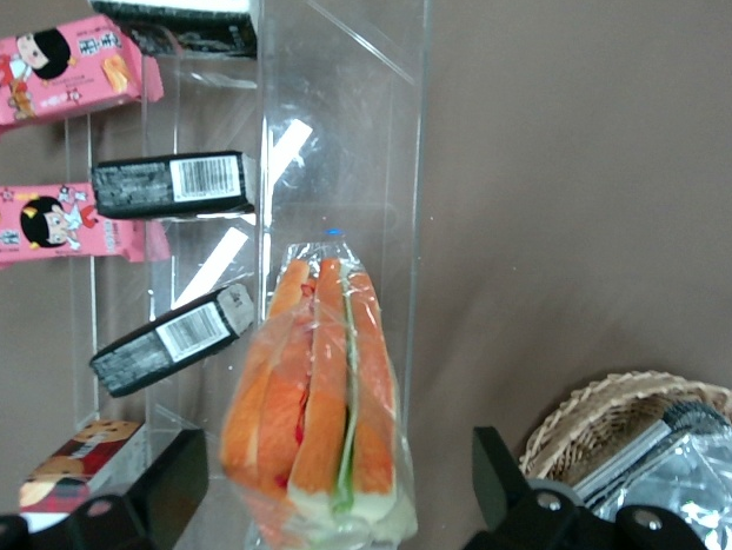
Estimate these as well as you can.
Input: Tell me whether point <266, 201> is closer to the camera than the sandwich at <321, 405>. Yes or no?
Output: no
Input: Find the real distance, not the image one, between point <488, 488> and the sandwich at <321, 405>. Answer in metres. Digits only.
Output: 0.053
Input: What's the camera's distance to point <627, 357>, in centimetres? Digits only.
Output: 38.1
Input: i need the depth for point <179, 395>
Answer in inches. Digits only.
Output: 14.9
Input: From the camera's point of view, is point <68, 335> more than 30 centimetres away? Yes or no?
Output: yes
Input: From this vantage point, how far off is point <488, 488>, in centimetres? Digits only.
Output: 11.8
